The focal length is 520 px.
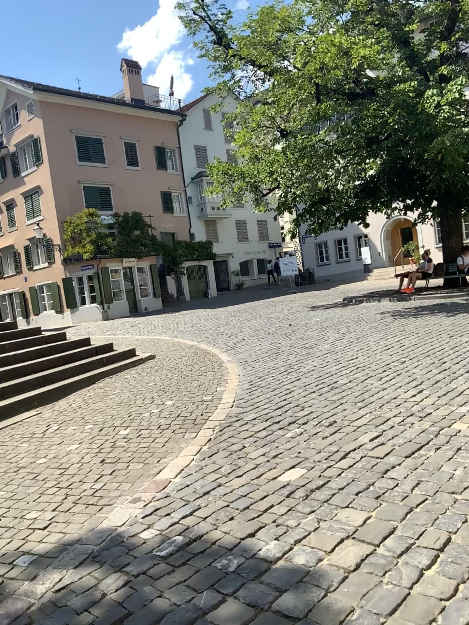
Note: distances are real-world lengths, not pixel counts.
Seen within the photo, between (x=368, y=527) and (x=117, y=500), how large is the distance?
162 centimetres

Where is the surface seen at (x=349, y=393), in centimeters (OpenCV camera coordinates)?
(109, 79, 499)

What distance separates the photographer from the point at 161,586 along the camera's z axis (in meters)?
2.30

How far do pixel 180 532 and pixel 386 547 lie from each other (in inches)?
42.0

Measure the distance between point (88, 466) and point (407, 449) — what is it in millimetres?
2331

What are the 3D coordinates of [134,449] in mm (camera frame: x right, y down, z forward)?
(-818, 1122, 4215)

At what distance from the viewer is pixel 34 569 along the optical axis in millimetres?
2617

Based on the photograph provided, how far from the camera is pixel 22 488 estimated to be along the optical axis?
360 cm

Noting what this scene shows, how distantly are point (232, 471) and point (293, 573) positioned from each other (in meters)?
1.30

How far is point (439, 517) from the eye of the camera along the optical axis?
8.39 feet

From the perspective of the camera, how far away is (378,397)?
4707 millimetres

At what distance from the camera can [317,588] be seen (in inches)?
84.2

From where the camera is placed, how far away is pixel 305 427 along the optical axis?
4.20 meters

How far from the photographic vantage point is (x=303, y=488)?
3.10 meters

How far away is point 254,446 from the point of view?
12.9ft

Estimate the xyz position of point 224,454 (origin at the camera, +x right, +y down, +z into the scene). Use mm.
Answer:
(-80, 1072, 3887)
